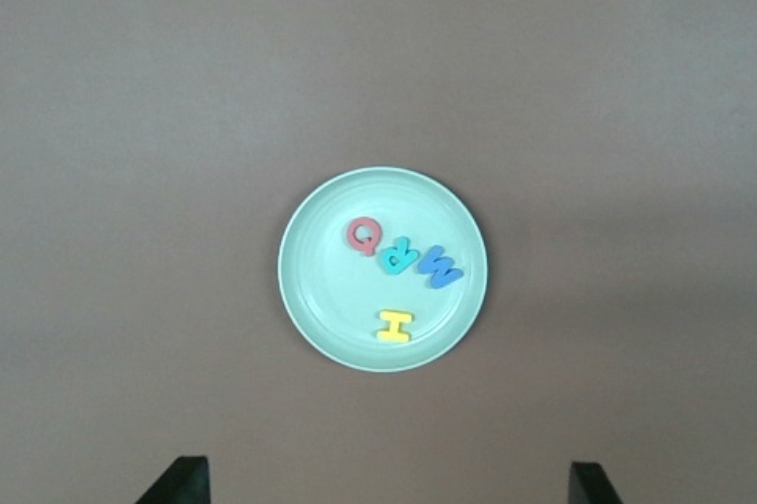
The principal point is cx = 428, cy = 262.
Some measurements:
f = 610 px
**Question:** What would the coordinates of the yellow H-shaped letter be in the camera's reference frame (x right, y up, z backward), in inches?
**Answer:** (-1.2, -2.2, -23.9)

